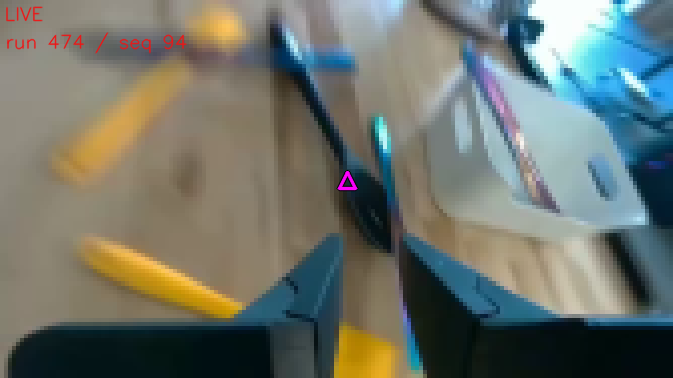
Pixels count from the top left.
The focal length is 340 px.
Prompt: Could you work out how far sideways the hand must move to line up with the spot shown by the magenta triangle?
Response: 0.3 in to the left.

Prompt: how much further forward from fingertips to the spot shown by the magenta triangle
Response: 6.6 in.

